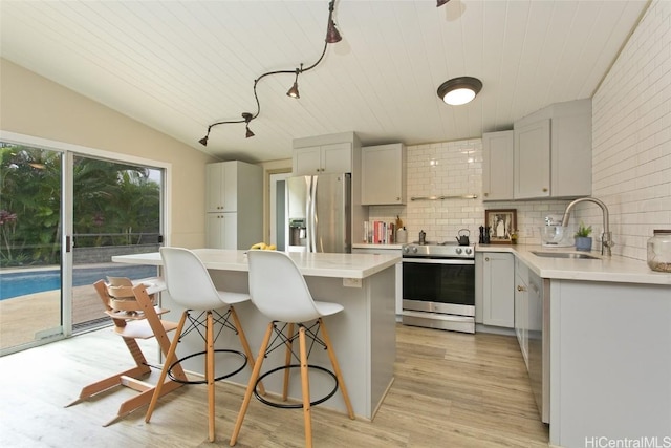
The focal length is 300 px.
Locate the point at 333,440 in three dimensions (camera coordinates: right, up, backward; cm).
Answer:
(-1, -114, -158)

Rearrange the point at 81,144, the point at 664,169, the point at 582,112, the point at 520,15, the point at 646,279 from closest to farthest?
the point at 646,279 → the point at 664,169 → the point at 520,15 → the point at 582,112 → the point at 81,144

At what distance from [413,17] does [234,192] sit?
342 cm

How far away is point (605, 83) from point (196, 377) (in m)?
3.95

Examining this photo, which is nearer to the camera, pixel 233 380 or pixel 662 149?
pixel 662 149

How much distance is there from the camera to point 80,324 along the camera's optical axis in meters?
3.36

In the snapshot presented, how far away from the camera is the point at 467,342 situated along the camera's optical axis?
294 cm

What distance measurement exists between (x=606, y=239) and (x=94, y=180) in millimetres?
4949

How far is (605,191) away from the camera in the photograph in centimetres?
245

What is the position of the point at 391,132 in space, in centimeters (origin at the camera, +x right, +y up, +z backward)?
(69, 112, -368)

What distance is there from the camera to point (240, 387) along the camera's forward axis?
2.12m

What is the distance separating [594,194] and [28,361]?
5208 millimetres

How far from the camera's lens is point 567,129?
2.82 m

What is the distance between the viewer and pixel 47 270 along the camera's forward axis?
10.2ft

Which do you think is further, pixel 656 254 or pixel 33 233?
pixel 33 233

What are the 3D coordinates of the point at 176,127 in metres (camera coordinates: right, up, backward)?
(-2.09, 1.27, -3.94)

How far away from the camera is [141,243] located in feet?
12.9

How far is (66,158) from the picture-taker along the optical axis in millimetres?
3195

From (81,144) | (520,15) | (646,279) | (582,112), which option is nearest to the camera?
(646,279)

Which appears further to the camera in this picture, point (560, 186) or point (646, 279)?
point (560, 186)

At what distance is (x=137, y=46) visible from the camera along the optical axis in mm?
2521

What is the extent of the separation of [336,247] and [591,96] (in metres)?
2.89

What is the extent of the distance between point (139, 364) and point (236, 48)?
2.61m
